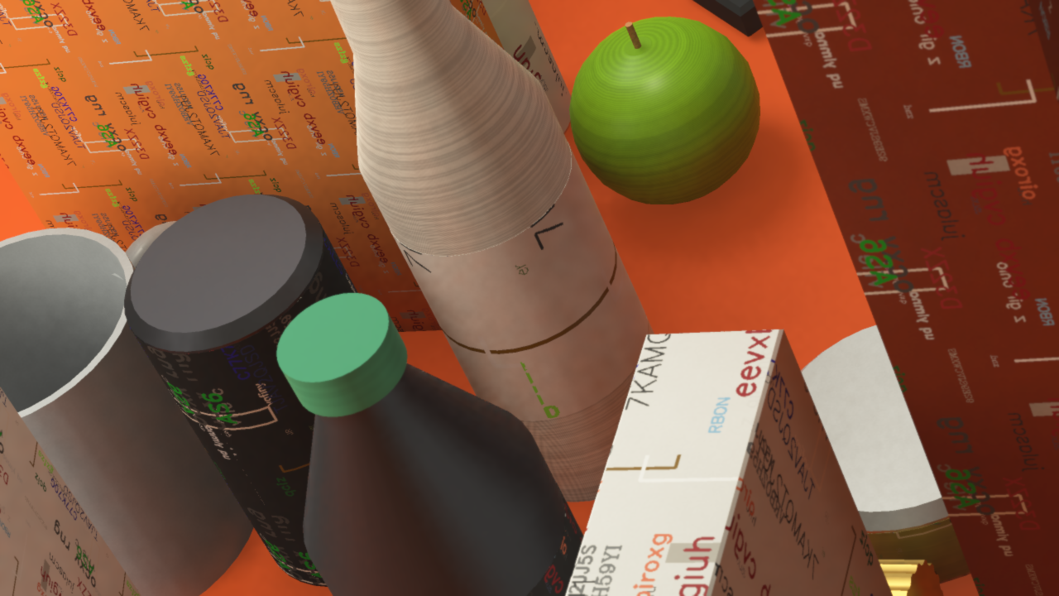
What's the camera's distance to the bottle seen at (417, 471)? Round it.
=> 76 cm.
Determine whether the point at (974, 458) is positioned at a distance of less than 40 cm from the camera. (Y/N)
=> N.
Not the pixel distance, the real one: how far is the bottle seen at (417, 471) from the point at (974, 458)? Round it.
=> 14 cm.
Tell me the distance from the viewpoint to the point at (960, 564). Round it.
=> 89 cm.
